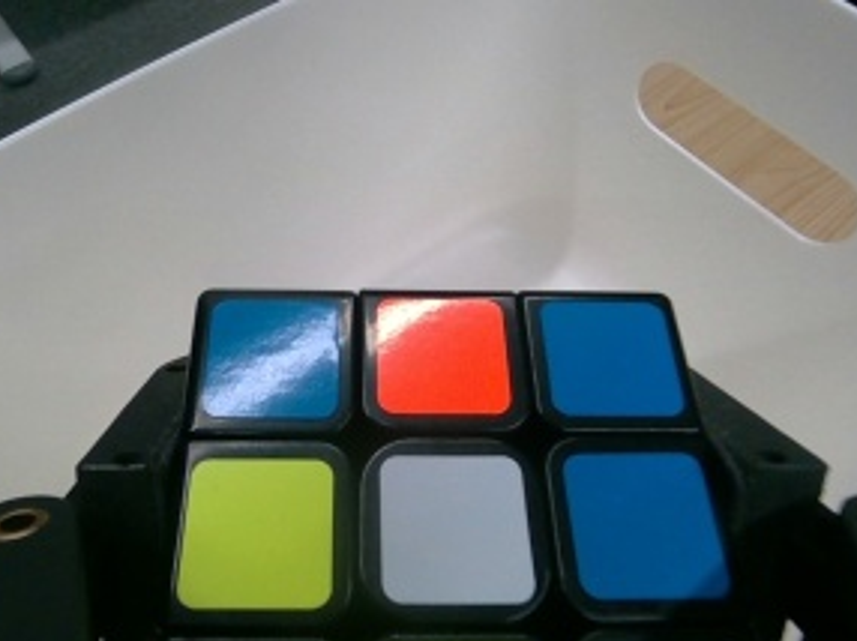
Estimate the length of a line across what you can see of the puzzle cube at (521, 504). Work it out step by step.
True size ≈ 6.0 cm
Endpoints: (181, 504), (720, 504)
Size in the image = 720 - 181 = 539 px
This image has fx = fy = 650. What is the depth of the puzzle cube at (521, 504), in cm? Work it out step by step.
Depth = focal length · true size / size in the image = 650 · 6.0 / 539 = 7.2 cm
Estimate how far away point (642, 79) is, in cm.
22.2
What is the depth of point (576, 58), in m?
0.234
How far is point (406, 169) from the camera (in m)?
0.255
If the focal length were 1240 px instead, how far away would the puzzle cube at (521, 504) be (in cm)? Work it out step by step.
Depth = focal length · true size / size in the image = 1240 · 6.0 / 539 = 13.8 cm
